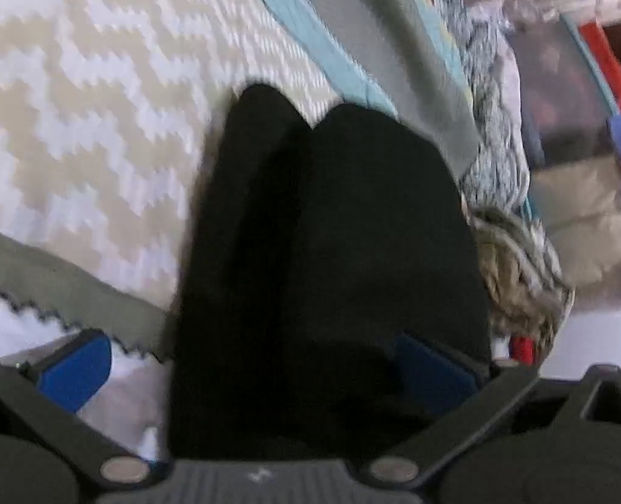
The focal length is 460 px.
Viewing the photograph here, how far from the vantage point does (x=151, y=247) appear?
0.166 meters

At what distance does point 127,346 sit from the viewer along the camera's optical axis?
0.476ft

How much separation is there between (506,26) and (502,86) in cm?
42.8

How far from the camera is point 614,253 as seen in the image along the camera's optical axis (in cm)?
90.9

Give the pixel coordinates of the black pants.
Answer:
(328, 250)

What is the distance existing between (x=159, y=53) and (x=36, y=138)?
9.0cm

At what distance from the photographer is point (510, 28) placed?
1342mm

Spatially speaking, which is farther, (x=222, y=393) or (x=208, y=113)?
(x=208, y=113)

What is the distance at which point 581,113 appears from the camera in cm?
111.3

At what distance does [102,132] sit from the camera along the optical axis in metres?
0.153

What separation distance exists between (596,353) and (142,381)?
1925 millimetres

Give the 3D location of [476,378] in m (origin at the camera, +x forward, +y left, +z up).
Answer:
(0.097, -0.038, -0.029)

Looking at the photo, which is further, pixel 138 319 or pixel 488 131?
pixel 488 131

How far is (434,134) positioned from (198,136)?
2.124ft

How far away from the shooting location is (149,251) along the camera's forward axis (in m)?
0.164

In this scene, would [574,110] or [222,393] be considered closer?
[222,393]

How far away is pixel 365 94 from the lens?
0.492 metres

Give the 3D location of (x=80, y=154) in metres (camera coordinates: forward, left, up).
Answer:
(0.141, 0.079, 0.034)
